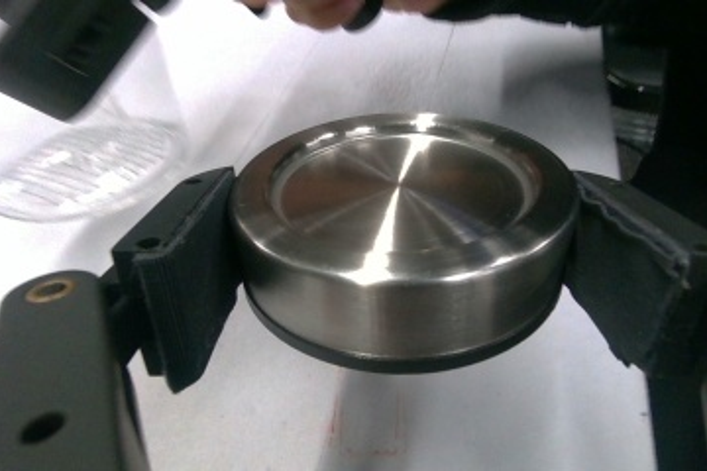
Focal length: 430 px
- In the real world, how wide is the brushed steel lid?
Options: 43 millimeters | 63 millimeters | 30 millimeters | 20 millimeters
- 63 millimeters
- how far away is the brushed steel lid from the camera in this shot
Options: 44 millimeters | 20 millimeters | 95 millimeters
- 95 millimeters
